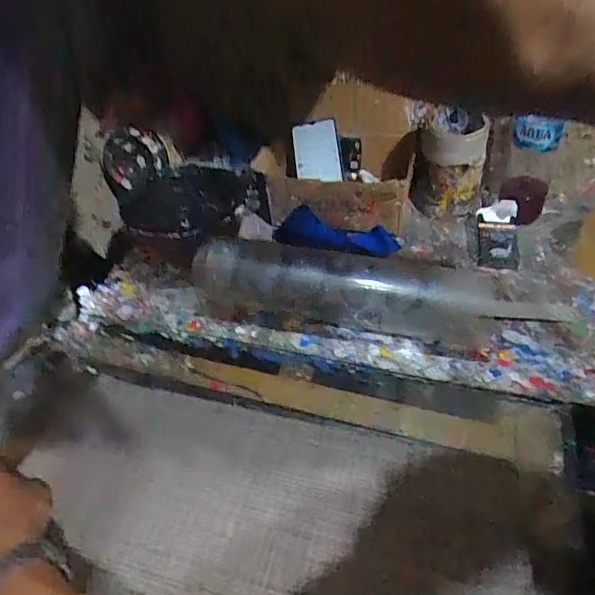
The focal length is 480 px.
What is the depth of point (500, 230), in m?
0.66
